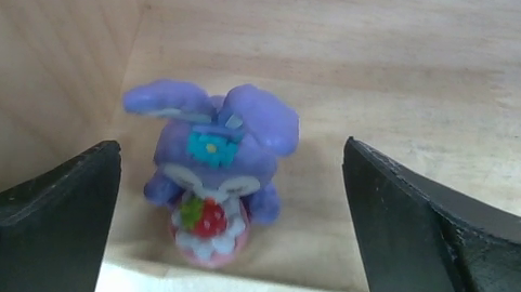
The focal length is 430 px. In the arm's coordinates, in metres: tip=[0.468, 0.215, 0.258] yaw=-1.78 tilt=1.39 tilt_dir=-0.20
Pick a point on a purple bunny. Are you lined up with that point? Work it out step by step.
Purple bunny: pixel (221, 145)
Spot straight below the gripper: (230, 149)
Offset right in the image: about -0.001 m
Offset up in the image: about -0.010 m
Image right, in the arm's axes = (cos(yaw), sin(yaw)) = (cos(-1.78), sin(-1.78)) = (-0.208, -0.978)
Image up, in the arm's axes = (-sin(yaw), cos(yaw)) = (0.978, -0.208)
Move = offset right * image right + offset up * image up = -0.001 * (-0.208, -0.978) + (-0.010) * (0.978, -0.208) = (-0.010, 0.003) m
Goal = tip + move = (0.468, 0.215) + (-0.010, 0.003) = (0.458, 0.218) m
Length of the move = sqrt((-0.010)^2 + 0.003^2) = 0.010 m
Lined up (within 0.02 m)? 0.010 < 0.02, so yes
